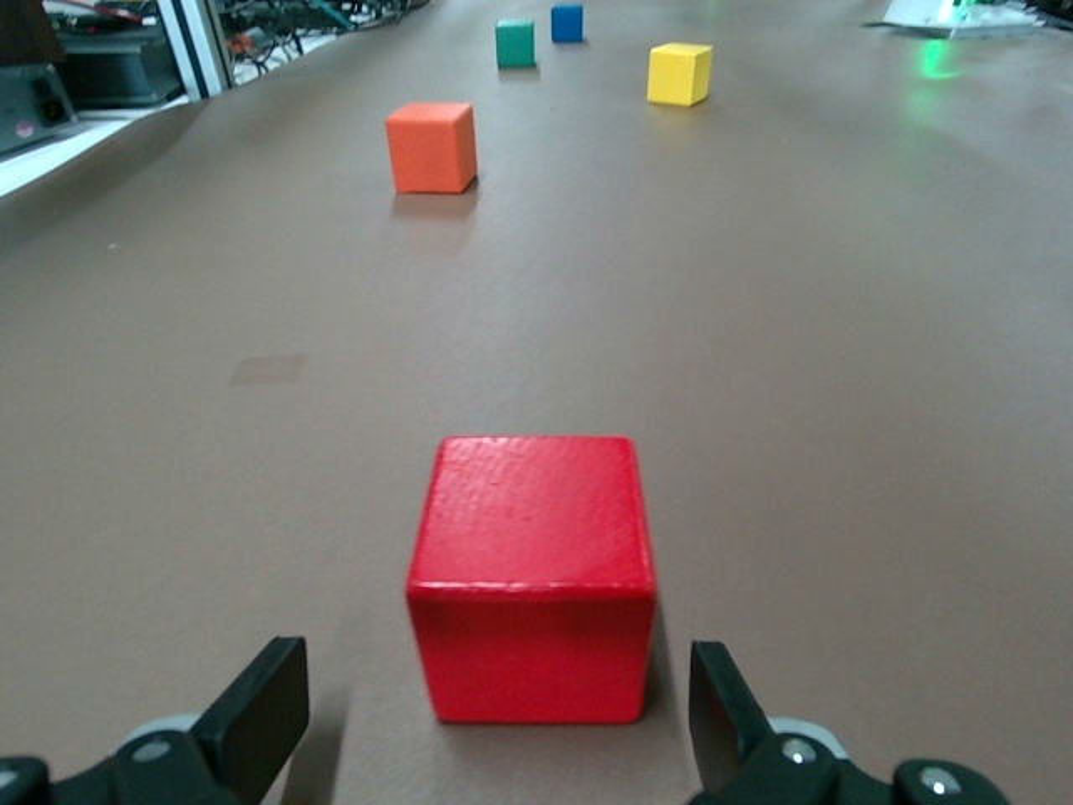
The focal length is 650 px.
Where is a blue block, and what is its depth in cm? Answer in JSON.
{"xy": [567, 25], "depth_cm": 101.7}
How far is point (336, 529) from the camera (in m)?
0.202
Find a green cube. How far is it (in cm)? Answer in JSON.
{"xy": [515, 42], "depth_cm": 84.0}
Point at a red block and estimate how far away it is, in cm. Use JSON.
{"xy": [530, 586], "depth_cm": 12.6}
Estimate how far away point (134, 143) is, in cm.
58.3
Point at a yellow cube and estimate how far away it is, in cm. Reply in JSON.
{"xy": [679, 67], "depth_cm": 64.1}
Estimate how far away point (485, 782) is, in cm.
14.0
